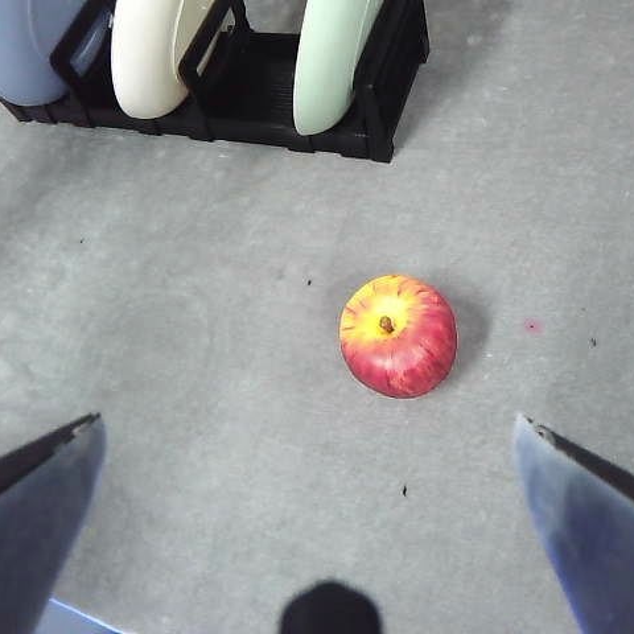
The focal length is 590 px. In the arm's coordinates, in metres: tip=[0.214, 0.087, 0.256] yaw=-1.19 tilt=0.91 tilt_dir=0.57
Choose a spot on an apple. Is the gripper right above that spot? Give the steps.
Apple: at (396, 322)
Spot straight below the gripper: (420, 568)
Offset right in the image ≈ 0.002 m
Offset up in the image ≈ 0.125 m
Image right, in the arm's axes = (cos(yaw), sin(yaw)) = (cos(-1.19), sin(-1.19)) = (0.372, -0.928)
Image up, in the arm's axes = (-sin(yaw), cos(yaw)) = (0.928, 0.372)
Move = offset right × image right + offset up × image up = 0.002 × (0.372, -0.928) + 0.125 × (0.928, 0.372) = (0.117, 0.045) m
Target = tip + move = (0.214, 0.087) + (0.117, 0.045) = (0.331, 0.132) m
Distance to move = √(0.117² + 0.045²) = 0.125 m
Lined up (within 0.02 m)? 0.125 ≥ 0.02, so no
